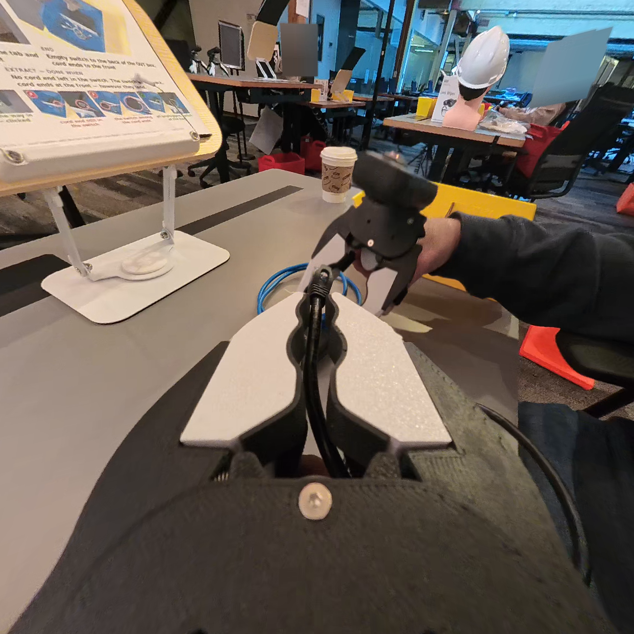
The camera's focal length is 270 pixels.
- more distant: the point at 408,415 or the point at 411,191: point at 411,191
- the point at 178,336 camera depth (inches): 13
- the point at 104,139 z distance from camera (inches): 11
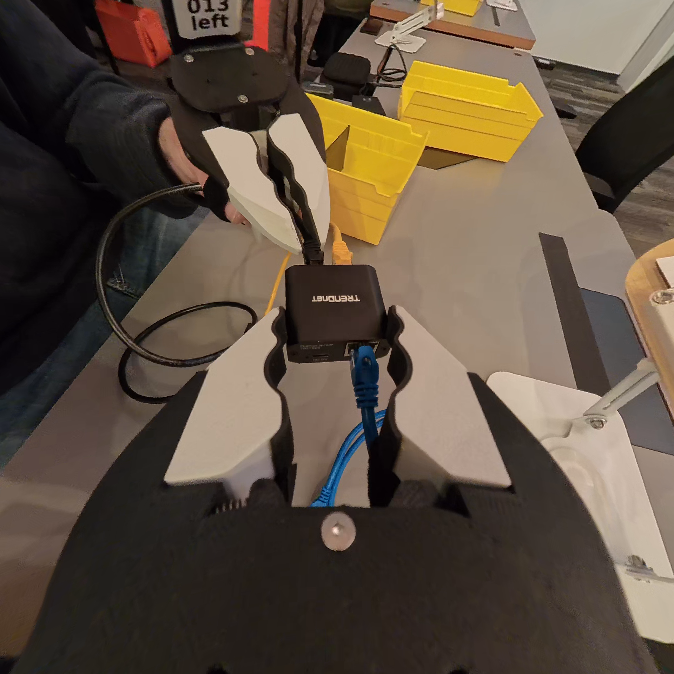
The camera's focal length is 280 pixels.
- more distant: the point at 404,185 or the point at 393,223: point at 393,223
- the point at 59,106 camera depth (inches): 11
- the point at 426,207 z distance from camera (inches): 21
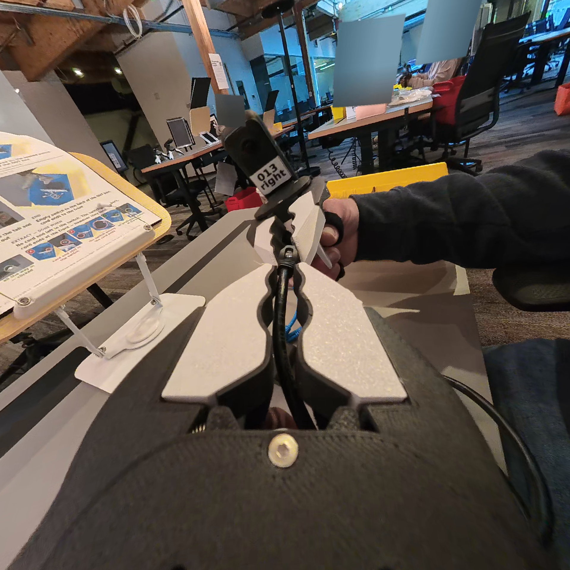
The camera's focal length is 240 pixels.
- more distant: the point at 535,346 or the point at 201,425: point at 535,346
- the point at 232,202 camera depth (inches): 113
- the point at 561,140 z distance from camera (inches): 93
